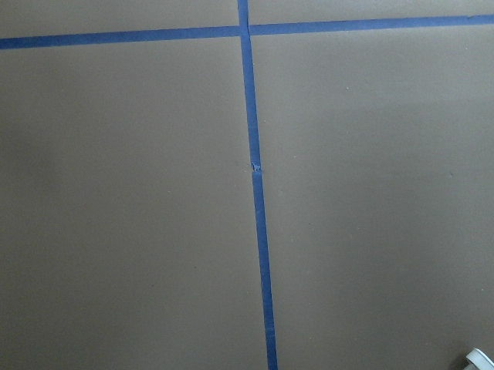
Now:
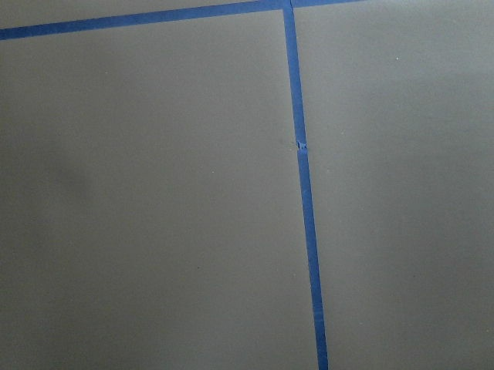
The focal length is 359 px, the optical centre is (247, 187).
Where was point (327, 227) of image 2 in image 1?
[279, 245]
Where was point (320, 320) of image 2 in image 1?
[271, 335]
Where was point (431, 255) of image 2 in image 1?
[376, 273]
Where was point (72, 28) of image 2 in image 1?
[30, 44]
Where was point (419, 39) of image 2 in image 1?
[368, 71]
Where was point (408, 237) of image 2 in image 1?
[355, 256]
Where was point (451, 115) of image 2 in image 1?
[396, 142]
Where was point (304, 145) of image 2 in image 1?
[259, 167]
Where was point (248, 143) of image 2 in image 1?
[205, 164]
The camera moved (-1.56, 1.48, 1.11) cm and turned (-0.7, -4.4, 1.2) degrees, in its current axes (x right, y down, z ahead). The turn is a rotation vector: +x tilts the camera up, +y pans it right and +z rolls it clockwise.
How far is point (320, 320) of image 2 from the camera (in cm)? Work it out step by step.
Match in image 1: (271, 335)
Lens distortion: small
Without the rotation = (271, 335) rotated by (0.7, 4.4, -1.2) degrees = (302, 330)
Shift in x = 302 - 320 = -18 px
Pixels from centre = 302 - 247 = 55 px
Depth = (focal length * move right - pixels from centre * move ahead) / shift = (359 * (-1.56) - 55 * 1.11) / (-18) = (-560.04 - 61.05) / (-18) = -621.09 / (-18) = 34.5 cm
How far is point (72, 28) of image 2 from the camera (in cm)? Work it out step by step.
Match in image 1: (30, 44)
Lens distortion: small
Without the rotation = (30, 44) rotated by (0.7, 4.4, -1.2) degrees = (62, 49)
Shift in y = 49 - 28 = 21 px
Pixels from centre = 49 - 187 = -138 px
Depth = (focal length * move down - pixels from centre * move ahead) / shift = (359 * 1.48 - (-138) * 1.11) / 21 = (531.32 - (-153.18)) / 21 = 684.5 / 21 = 32.6 cm
